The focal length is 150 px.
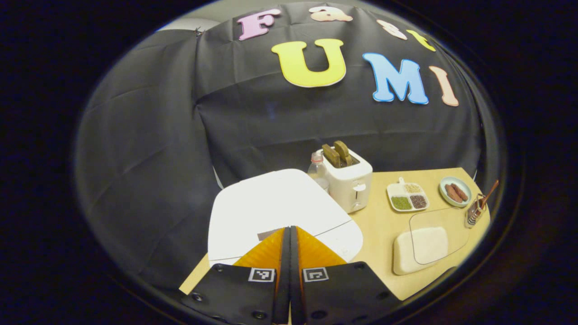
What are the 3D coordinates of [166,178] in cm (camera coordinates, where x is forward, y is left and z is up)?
(51.7, 61.1, -8.2)

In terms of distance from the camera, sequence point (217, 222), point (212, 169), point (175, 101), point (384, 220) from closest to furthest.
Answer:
point (217, 222) < point (384, 220) < point (175, 101) < point (212, 169)

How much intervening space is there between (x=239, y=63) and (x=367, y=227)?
1044mm

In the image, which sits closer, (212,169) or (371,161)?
(371,161)

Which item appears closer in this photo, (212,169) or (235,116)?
(235,116)

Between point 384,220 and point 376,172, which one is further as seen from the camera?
point 376,172

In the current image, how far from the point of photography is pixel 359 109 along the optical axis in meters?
0.588

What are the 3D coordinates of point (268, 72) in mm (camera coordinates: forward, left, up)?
(585, 108, 533)

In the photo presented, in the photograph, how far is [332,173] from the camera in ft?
1.376

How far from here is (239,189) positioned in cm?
35.6

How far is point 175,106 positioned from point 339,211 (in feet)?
2.987

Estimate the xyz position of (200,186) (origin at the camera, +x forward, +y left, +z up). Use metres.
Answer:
(0.733, 0.529, -0.150)

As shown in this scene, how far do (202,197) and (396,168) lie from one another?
116.7 cm

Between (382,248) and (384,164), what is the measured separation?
55.4 cm

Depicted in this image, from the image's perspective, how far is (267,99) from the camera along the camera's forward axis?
0.657 m

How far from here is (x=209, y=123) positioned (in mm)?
767

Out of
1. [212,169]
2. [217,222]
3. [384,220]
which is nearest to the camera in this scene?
[217,222]

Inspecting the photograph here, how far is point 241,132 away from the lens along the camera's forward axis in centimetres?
76.0

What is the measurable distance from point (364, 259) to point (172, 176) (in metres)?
0.883

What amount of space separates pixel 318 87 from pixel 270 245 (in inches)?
27.68

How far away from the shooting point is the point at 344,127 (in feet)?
2.125

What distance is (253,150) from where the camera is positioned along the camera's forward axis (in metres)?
0.803

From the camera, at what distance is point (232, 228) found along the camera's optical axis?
22.6 centimetres
